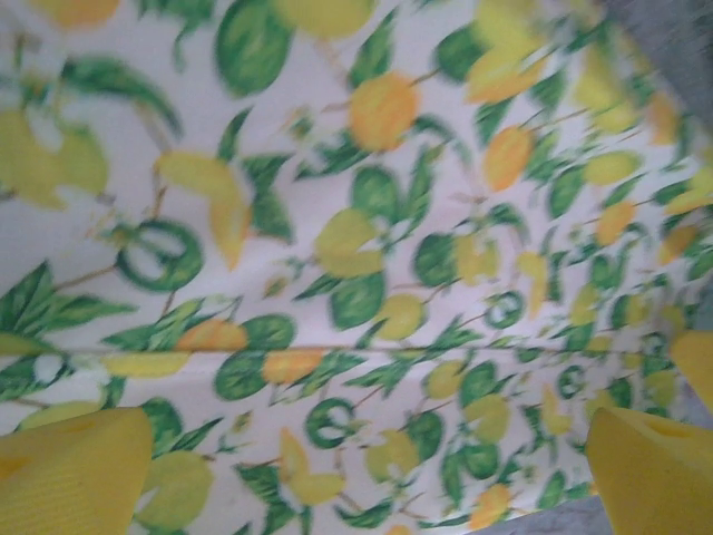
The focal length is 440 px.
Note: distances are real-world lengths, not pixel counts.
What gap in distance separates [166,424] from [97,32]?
0.105m

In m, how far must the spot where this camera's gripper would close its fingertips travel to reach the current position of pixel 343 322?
0.062

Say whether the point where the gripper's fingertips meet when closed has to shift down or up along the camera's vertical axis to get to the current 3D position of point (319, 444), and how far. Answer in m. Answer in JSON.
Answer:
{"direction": "down", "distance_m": 0.029}

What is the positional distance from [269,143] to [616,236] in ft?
0.589

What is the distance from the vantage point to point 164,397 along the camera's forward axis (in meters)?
0.128

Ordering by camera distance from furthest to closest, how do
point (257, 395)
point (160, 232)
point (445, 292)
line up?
point (445, 292) > point (257, 395) > point (160, 232)

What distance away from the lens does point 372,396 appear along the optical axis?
16.8 centimetres

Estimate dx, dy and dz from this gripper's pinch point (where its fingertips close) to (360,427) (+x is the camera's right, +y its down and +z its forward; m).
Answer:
(-0.002, 0.026, 0.075)

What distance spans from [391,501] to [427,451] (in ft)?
0.080

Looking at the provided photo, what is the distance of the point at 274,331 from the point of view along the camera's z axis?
14.0cm

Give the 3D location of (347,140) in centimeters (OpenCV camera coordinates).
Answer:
(-0.5, -3.9, 13.4)

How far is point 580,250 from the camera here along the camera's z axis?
20.5 cm

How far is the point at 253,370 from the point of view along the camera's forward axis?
14.1 centimetres

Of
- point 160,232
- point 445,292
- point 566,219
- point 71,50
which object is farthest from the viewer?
point 566,219

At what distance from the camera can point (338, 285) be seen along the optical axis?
0.146m

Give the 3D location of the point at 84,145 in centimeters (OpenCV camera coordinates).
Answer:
(-6.5, -2.9, 10.1)

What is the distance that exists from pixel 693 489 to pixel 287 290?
0.105 m

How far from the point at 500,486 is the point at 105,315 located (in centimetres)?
18.1

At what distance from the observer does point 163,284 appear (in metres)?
0.119

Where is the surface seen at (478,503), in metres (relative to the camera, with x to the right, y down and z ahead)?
(0.053, 0.106, 0.196)

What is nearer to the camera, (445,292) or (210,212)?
(210,212)

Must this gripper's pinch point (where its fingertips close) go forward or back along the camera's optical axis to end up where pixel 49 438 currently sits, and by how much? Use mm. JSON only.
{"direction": "back", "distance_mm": 17}

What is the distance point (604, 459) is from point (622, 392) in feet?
0.603

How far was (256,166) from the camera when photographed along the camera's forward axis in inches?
4.83

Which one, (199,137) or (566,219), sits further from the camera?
(566,219)

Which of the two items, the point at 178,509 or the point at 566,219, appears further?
the point at 566,219

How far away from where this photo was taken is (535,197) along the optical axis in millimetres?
181
